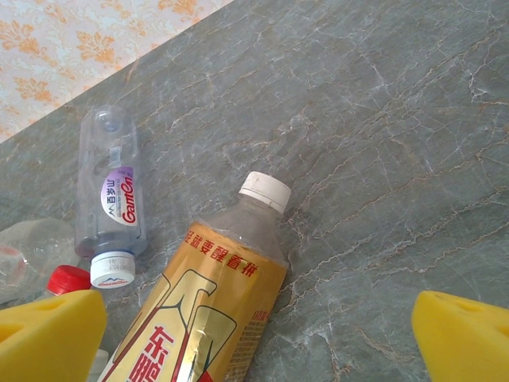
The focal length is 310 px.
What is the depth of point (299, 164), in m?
0.234
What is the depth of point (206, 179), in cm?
27.5
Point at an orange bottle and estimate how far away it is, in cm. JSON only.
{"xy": [215, 311], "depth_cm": 15.4}
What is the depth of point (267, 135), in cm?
26.0
